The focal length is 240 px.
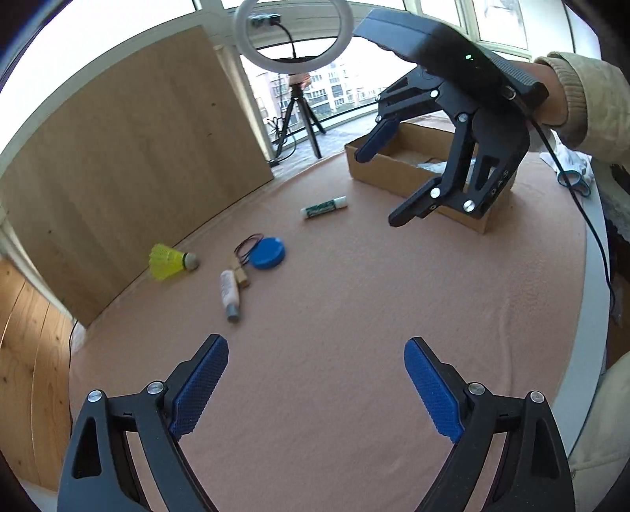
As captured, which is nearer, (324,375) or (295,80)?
(324,375)

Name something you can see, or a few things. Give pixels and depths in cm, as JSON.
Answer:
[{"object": "tripod", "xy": [297, 91], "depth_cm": 45.6}, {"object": "small pink bottle", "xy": [230, 294], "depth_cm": 27.2}, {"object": "blue round lid", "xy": [268, 252], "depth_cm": 31.1}, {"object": "wooden board", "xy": [129, 158], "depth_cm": 30.7}, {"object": "cardboard box", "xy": [393, 179], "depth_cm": 33.1}, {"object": "green-white tube", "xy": [323, 208], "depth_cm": 35.0}]

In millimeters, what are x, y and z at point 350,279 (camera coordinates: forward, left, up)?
(267, -37, -12)

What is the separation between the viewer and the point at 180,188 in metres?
0.39

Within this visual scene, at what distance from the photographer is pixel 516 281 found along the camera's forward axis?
0.665ft

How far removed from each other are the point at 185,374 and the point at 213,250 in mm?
326

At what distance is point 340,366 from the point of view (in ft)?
0.67

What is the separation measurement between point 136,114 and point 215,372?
1.538ft

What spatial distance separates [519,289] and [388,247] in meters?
0.17

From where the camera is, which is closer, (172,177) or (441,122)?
(172,177)

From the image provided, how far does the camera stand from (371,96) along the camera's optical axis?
72.9cm

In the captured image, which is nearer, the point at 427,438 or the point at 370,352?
the point at 427,438

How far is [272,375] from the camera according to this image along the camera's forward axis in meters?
0.21

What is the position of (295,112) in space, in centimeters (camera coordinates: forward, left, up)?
(56.8, 5.9, 42.9)

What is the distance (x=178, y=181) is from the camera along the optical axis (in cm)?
38.1

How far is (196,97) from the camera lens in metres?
0.33

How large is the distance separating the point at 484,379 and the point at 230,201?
0.50 metres

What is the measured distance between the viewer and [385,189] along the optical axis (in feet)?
1.19
